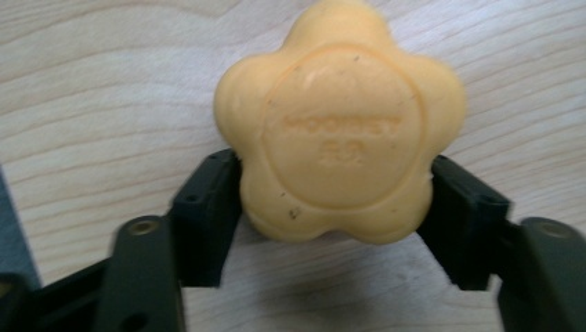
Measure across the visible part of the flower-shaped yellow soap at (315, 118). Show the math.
True size: about 5.5 cm
Edges: (241, 60), (428, 207)
Apparent size = sqrt((428 - 241)^2 + (207 - 60)^2) = 238 px
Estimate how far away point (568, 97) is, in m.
0.100
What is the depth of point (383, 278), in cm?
11.0
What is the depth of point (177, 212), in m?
0.067
